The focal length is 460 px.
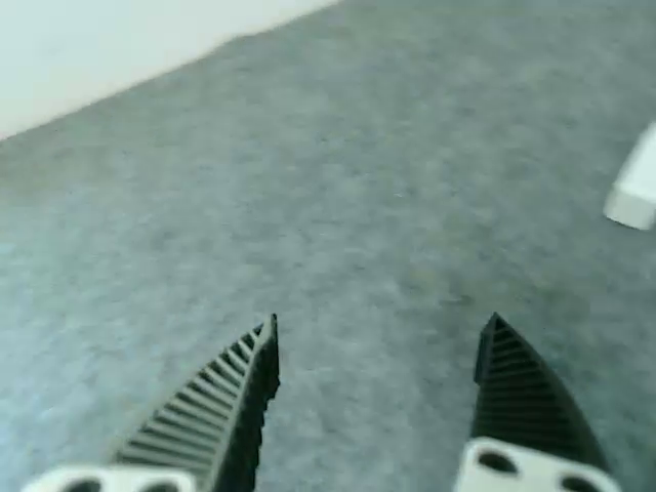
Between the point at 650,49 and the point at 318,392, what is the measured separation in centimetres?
29.0

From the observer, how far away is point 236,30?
435mm

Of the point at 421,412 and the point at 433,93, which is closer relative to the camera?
the point at 421,412

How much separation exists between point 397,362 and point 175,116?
30.2 centimetres

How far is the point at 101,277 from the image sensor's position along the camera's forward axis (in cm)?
35.7

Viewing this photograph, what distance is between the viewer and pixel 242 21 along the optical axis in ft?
1.404

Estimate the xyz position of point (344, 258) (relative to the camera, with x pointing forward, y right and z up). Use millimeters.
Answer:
(290, 11, -7)

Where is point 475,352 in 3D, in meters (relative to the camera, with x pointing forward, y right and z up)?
(0.238, 0.076, -0.054)

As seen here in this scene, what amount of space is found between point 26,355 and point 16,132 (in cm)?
27.8

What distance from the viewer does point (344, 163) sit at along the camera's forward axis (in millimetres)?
325

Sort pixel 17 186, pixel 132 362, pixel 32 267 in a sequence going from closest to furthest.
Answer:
1. pixel 132 362
2. pixel 32 267
3. pixel 17 186

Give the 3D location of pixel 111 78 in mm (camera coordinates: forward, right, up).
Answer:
(462, -215, 168)

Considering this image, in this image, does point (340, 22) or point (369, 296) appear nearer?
point (369, 296)

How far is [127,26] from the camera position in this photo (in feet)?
1.383

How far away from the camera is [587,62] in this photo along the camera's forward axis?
0.973 ft

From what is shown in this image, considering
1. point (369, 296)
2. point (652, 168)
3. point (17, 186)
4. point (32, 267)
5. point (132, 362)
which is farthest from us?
point (17, 186)

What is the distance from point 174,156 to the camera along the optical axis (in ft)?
1.289

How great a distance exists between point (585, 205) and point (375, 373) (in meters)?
0.147

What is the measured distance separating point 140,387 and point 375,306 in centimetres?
16.0

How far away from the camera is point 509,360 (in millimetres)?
104

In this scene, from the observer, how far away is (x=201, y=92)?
1.379ft

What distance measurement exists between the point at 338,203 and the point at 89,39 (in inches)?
11.88

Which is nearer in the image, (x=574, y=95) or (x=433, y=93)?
(x=574, y=95)
